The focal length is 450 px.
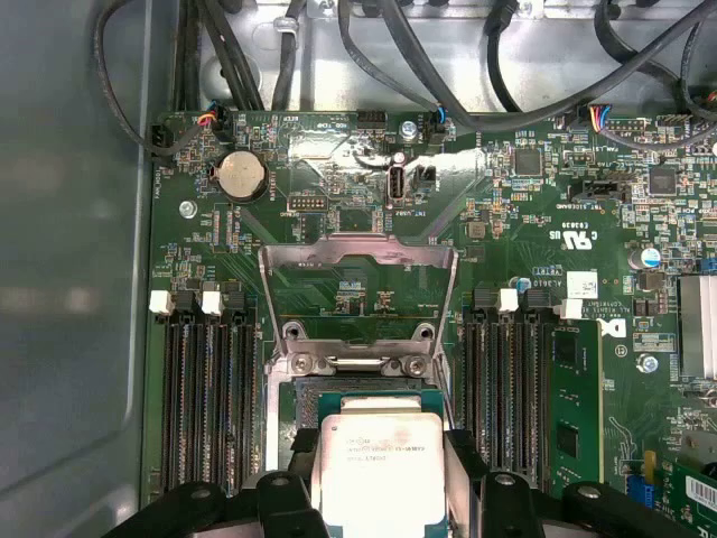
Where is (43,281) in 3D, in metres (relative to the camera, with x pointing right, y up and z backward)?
(-0.092, -0.002, -0.129)

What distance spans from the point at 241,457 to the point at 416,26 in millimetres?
210

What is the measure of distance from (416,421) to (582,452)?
0.205ft

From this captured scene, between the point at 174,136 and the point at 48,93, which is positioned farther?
the point at 174,136

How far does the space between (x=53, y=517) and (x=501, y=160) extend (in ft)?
0.680

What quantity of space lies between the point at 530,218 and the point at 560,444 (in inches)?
3.61

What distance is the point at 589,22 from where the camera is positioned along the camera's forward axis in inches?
8.29

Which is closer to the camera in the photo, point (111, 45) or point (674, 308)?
point (111, 45)

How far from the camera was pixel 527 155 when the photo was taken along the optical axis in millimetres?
191

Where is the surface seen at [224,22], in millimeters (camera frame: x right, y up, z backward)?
(-61, 116, -204)

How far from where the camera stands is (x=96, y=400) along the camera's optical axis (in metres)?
0.158

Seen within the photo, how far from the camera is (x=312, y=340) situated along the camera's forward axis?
0.184 m

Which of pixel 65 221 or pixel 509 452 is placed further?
pixel 509 452

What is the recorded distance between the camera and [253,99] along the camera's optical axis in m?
0.205

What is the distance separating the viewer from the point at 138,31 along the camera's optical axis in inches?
7.13

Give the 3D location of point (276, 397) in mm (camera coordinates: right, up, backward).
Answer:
(-33, -51, -183)

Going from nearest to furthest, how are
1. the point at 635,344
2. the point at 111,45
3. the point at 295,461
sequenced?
the point at 295,461 < the point at 111,45 < the point at 635,344

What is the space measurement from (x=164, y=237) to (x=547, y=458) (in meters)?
0.183

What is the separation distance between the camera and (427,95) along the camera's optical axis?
0.207 meters

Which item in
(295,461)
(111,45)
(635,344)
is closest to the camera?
(295,461)

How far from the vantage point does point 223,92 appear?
0.209 meters

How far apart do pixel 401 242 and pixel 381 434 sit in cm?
7.8

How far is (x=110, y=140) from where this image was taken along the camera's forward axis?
16.3 cm
